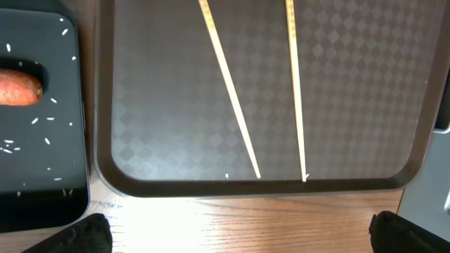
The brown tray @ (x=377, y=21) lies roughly 0.328 meters from the fingertips.
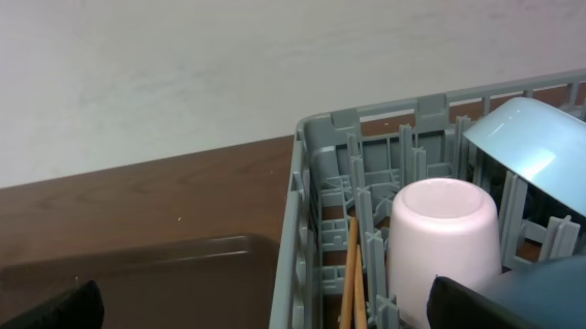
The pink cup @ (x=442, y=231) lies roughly 0.140 meters from the fingertips.
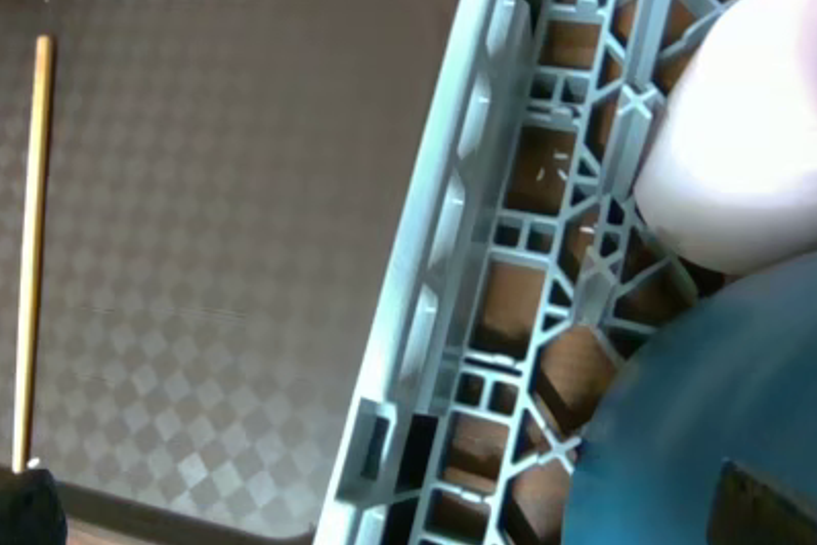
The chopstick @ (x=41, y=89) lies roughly 0.362 meters from the fingertips.
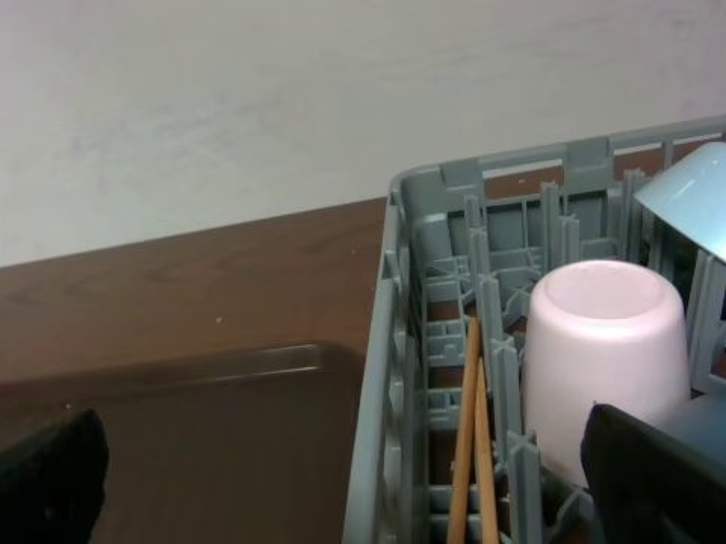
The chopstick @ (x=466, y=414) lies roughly 0.198 meters from the fingertips.
